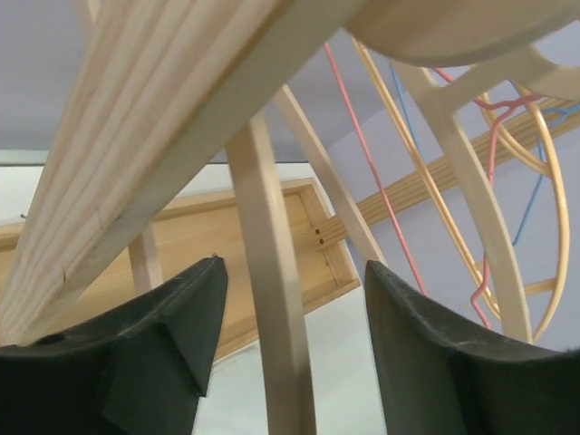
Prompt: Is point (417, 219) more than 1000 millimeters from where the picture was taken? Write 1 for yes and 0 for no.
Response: 0

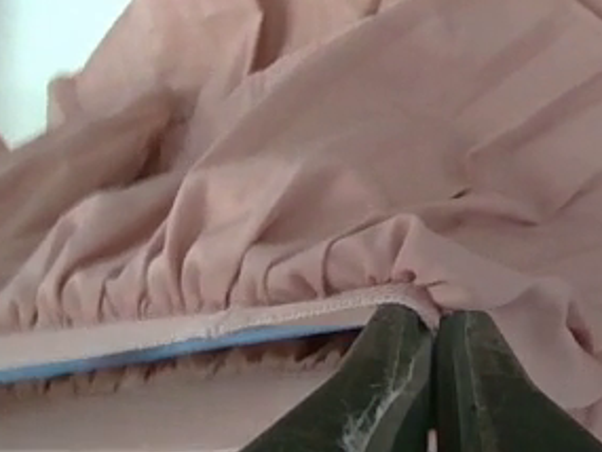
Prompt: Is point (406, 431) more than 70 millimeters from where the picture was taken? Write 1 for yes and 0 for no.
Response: 1

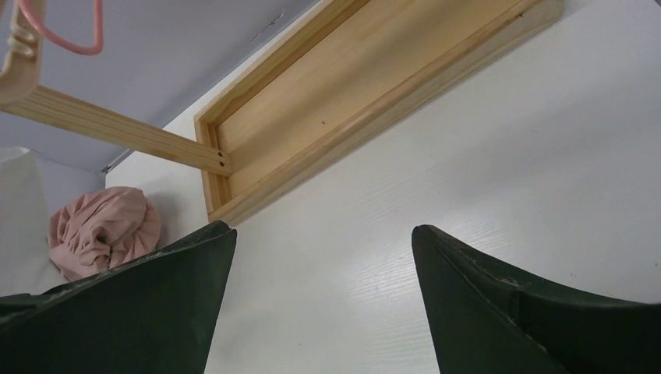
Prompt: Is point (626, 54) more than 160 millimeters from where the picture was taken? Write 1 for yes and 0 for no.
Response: 1

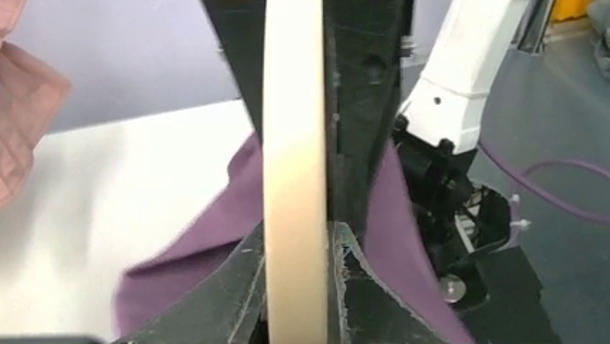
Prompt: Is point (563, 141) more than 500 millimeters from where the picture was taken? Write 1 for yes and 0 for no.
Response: 1

